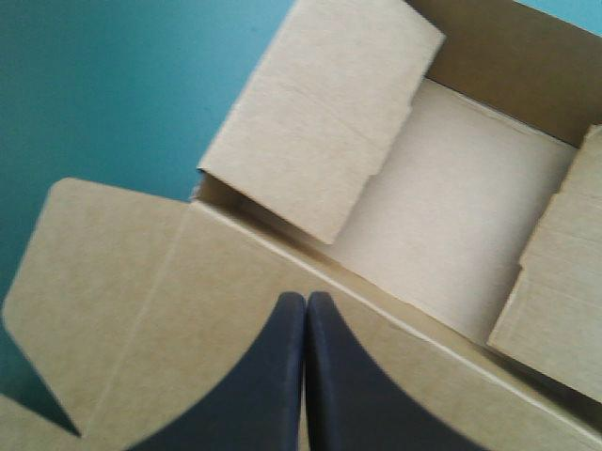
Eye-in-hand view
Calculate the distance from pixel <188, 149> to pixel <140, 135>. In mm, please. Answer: 44
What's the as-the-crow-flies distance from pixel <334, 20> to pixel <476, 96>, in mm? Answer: 166
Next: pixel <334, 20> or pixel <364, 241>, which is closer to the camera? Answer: pixel <334, 20>
